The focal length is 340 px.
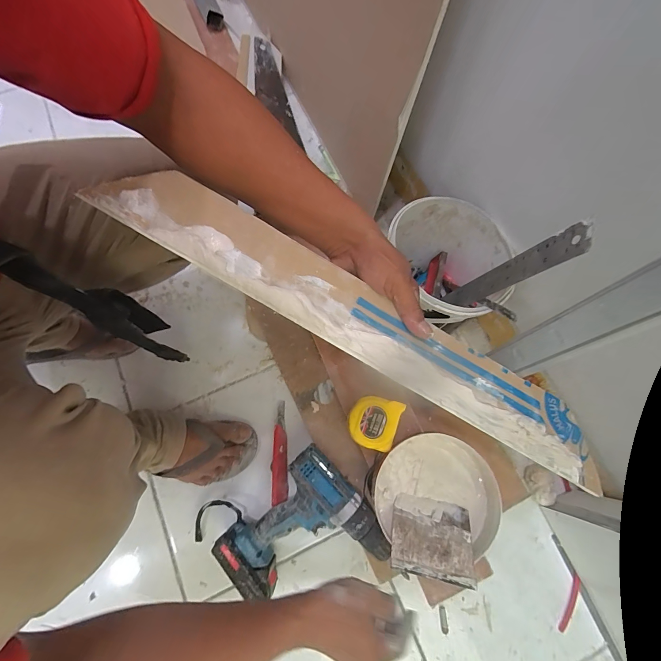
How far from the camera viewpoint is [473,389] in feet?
1.122

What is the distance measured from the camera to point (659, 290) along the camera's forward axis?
222mm

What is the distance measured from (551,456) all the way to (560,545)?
321mm

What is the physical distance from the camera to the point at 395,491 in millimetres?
508

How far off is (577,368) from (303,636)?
1.420 feet

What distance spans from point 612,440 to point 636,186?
0.326 metres

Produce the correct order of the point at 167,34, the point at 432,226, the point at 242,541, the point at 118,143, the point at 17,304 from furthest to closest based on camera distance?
the point at 432,226 > the point at 242,541 > the point at 118,143 > the point at 17,304 > the point at 167,34

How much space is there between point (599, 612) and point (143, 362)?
2.789 feet

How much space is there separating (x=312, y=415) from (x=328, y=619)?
0.920 feet

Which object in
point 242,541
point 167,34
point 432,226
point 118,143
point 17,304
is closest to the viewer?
point 167,34

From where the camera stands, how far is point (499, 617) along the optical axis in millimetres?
514

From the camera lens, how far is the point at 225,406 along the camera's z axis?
1.992ft

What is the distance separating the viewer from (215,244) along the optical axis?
322 millimetres

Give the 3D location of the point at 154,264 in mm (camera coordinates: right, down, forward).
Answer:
(-232, -88, 446)

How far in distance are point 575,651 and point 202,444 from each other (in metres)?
0.639

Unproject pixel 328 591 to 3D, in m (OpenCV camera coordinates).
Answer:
(-0.002, 0.274, 0.355)

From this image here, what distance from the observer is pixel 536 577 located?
529 mm

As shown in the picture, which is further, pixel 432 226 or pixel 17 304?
pixel 432 226

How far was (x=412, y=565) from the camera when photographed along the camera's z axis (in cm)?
44.1

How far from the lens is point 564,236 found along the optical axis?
0.320 meters

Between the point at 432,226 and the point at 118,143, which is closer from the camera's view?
the point at 118,143

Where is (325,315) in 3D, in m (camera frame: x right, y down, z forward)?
(-0.005, -0.014, 0.327)
